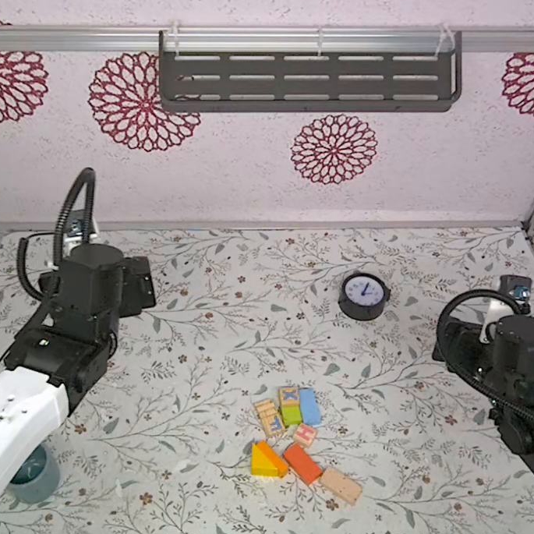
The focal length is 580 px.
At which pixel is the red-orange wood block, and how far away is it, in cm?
(298, 458), 91.4 cm
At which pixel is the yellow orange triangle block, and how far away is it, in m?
(264, 463), 0.885 m
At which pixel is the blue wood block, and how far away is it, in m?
(311, 411), 0.955 m
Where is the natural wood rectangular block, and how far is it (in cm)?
(335, 480), 88.6 cm
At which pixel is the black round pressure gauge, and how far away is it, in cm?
(362, 296), 108.6 cm
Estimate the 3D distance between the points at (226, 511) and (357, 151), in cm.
71.4
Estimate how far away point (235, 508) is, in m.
0.864
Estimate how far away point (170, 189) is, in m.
1.217
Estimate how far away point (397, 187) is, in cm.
123.2
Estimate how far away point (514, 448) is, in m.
0.611
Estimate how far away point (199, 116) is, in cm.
108.7
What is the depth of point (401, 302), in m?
1.116
